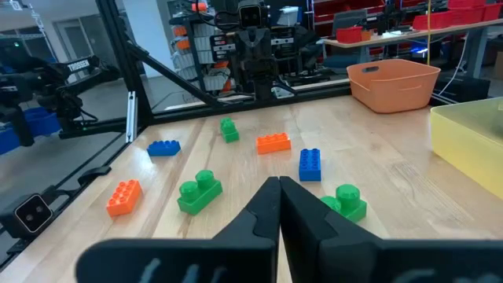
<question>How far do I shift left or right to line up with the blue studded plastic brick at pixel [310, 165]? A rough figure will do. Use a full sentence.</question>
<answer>To line the gripper up with the blue studded plastic brick at pixel [310, 165], it needs to move 0.07 m to the right.</answer>
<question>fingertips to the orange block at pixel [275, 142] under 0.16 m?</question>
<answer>nope</answer>
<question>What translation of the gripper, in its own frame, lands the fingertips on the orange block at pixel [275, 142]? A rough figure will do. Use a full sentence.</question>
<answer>Using the gripper's own axes, the move from the fingertips to the orange block at pixel [275, 142] is 0.03 m to the right, 0.11 m down and 0.35 m forward.</answer>
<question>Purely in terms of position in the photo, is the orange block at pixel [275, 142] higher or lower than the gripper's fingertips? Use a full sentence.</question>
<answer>In the photo, the orange block at pixel [275, 142] appears higher than the gripper's fingertips.</answer>
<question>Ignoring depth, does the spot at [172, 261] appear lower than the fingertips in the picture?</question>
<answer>Yep.</answer>
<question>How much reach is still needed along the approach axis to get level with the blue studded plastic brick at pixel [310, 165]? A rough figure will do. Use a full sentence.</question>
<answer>In the gripper's forward direction, the gap from the tips to the blue studded plastic brick at pixel [310, 165] measures 0.25 m.</answer>
